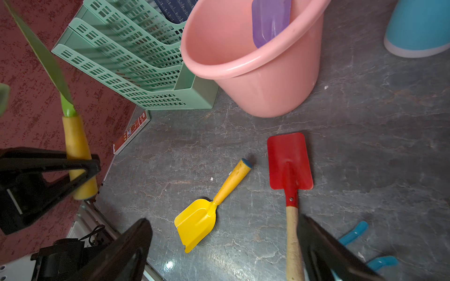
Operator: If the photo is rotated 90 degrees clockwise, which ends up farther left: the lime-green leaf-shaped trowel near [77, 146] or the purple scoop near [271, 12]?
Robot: The lime-green leaf-shaped trowel.
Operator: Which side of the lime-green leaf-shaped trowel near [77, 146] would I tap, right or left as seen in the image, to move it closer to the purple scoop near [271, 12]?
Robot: Left.
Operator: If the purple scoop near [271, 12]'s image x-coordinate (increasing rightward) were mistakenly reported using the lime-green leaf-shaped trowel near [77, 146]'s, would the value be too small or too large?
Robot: Too small.
